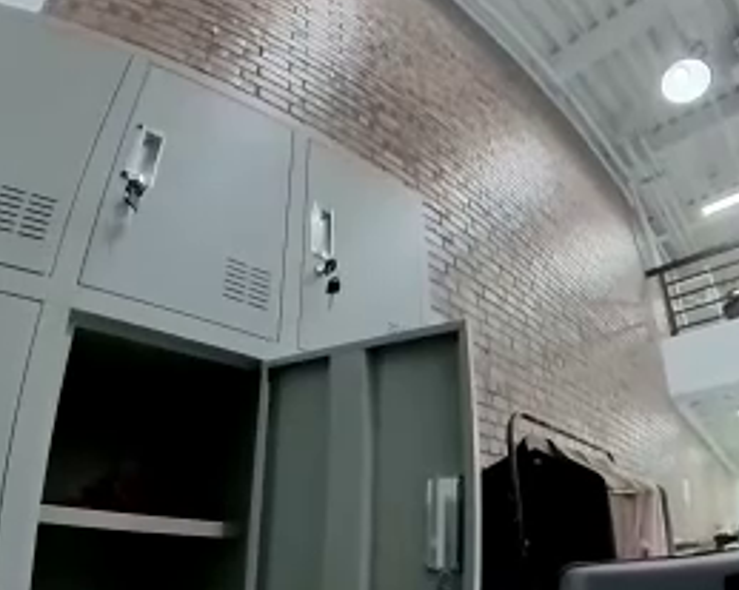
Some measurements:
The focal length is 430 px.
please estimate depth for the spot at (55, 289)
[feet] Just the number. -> 1.3
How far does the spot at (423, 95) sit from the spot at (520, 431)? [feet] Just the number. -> 6.2
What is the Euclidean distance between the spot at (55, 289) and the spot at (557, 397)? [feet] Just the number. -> 7.8
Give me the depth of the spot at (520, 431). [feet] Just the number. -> 4.8
